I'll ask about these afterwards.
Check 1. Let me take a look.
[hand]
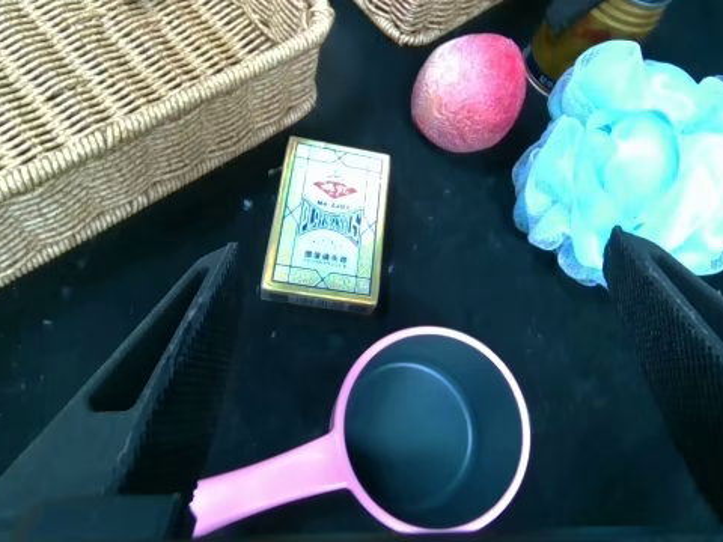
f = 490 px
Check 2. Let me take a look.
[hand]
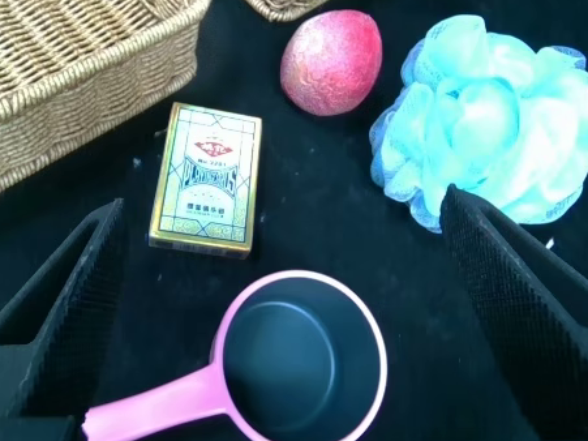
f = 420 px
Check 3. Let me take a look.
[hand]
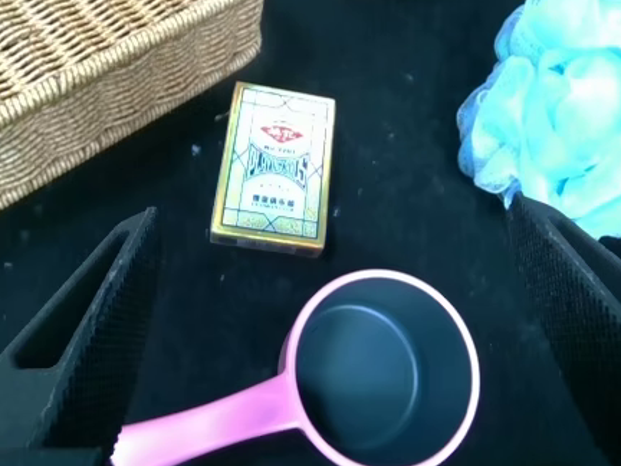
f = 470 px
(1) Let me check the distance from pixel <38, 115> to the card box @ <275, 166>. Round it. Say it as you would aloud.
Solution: Twelve centimetres
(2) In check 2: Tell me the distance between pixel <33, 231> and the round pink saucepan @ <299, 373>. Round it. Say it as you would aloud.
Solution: Eighteen centimetres
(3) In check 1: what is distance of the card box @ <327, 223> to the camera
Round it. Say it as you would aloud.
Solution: Twenty-seven centimetres
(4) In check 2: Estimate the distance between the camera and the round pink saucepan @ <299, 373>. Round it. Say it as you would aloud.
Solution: Twenty-five centimetres
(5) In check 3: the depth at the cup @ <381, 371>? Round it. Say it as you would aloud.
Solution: Twenty-five centimetres
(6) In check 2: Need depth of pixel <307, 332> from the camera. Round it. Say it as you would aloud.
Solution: Twenty-six centimetres
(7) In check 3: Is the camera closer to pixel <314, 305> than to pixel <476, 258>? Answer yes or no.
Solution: Yes
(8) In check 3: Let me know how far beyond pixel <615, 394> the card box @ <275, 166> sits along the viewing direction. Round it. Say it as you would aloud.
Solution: Eighteen centimetres
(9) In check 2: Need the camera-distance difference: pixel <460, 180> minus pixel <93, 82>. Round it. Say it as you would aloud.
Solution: Four centimetres
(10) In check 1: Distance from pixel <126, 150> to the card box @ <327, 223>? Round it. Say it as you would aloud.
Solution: Ten centimetres
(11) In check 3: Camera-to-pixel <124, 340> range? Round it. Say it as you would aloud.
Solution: Nine centimetres
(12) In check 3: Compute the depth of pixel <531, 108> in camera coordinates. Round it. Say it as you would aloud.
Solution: Twenty-four centimetres
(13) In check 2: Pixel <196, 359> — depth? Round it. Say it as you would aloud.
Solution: Twenty-four centimetres
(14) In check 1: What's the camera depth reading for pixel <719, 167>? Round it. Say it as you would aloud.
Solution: Twenty-three centimetres
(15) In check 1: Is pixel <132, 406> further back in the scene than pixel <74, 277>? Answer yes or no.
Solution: No
